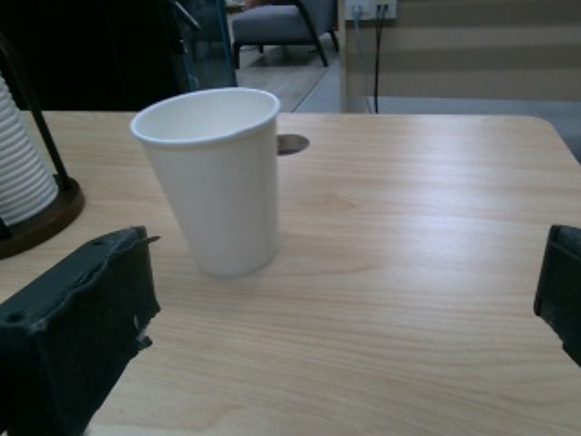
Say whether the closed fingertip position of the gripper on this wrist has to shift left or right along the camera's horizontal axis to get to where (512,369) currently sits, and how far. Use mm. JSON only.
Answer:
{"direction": "right", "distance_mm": 82}

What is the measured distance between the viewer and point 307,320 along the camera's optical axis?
0.20 meters

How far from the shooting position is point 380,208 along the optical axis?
10.90 inches

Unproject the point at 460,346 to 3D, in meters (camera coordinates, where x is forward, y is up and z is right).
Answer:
(0.178, -0.059, 0.079)

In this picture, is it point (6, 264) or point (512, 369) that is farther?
point (6, 264)

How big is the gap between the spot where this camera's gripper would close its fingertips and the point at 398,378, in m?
0.09

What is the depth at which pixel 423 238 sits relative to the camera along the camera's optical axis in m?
0.24

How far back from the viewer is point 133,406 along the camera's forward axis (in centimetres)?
17.2

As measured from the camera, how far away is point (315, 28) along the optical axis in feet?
10.19

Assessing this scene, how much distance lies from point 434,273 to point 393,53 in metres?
1.32

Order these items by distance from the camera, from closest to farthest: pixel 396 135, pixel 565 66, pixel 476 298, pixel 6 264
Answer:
1. pixel 476 298
2. pixel 6 264
3. pixel 396 135
4. pixel 565 66

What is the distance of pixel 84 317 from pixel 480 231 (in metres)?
0.23

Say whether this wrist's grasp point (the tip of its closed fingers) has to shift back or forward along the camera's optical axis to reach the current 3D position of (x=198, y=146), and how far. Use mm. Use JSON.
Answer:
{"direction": "forward", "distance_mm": 66}

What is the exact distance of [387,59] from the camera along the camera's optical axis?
137.0cm

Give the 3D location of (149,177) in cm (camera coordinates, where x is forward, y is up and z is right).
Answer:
(35.3, 3.6, -12.3)

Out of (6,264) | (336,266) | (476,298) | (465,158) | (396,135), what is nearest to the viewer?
(476,298)

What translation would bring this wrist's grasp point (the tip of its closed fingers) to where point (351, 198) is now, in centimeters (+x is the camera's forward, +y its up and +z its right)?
(17.9, 2.1, 3.1)

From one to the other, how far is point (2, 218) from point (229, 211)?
17.0 centimetres

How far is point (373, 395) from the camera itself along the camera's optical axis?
6.45 inches

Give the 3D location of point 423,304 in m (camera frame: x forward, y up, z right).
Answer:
(0.201, -0.045, 0.069)

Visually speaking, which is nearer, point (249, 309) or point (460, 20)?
point (249, 309)

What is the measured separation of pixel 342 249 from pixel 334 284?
0.100 feet

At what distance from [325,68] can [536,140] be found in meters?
3.00

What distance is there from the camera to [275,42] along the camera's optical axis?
3149 mm

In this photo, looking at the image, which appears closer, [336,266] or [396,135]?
[336,266]

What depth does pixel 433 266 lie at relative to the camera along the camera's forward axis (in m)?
0.22

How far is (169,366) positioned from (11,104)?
21.7 centimetres
